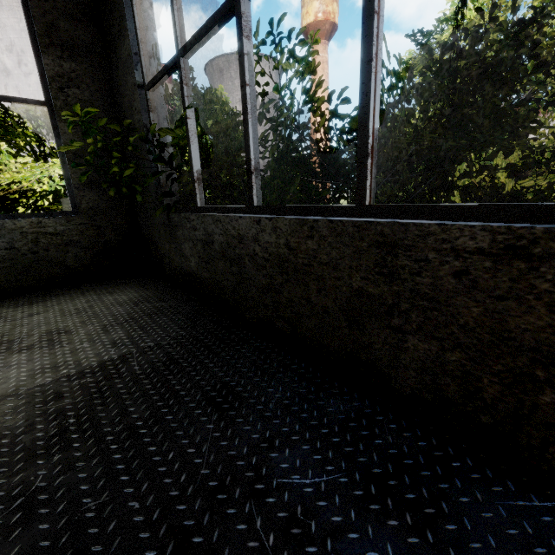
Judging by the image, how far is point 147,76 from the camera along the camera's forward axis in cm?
302

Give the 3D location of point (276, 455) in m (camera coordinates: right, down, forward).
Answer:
(-0.01, 0.75, 1.16)

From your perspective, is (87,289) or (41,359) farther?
(87,289)

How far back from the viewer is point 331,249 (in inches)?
58.3

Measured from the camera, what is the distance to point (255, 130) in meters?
1.92

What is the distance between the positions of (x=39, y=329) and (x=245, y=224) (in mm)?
2105

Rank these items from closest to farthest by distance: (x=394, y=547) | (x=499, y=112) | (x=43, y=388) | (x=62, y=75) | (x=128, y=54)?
1. (x=394, y=547)
2. (x=43, y=388)
3. (x=128, y=54)
4. (x=62, y=75)
5. (x=499, y=112)

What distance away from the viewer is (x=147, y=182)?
267 centimetres

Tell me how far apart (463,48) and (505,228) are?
15.5 feet

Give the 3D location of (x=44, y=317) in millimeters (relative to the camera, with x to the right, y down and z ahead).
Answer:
(-2283, 395, 2721)

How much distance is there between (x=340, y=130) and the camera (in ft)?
14.9

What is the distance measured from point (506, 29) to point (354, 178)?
9.78ft

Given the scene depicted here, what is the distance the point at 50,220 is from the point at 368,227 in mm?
3998

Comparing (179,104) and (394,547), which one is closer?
(394,547)

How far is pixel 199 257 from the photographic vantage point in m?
2.76

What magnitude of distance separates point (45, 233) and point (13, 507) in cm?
347

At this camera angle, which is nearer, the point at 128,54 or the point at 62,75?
the point at 128,54

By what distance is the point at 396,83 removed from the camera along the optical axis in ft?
10.2

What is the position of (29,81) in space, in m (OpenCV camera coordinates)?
(-45.21, -35.74, 50.50)

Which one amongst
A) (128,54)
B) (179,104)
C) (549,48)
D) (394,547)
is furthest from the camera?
(179,104)

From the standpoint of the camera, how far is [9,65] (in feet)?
164

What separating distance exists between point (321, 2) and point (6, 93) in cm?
6113

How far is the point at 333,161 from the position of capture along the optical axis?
6211 millimetres
